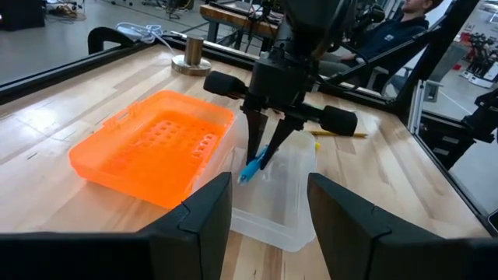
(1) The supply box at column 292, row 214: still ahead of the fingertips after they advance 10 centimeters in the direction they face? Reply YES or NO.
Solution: YES.
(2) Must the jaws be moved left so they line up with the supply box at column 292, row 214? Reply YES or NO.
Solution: NO.
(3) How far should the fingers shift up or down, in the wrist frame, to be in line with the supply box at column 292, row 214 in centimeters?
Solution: down by 13
